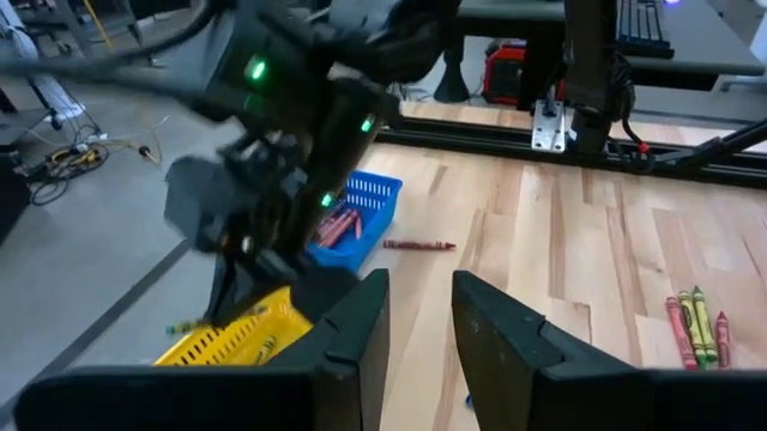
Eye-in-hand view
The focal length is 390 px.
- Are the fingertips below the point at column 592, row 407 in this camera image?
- No.
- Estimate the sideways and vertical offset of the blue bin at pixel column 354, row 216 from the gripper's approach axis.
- It's 5.7 cm to the left and 12.2 cm down.
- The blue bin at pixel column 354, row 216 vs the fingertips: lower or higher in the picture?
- The blue bin at pixel column 354, row 216 is higher in the picture.
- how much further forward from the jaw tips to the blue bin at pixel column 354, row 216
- 40.5 cm or so.
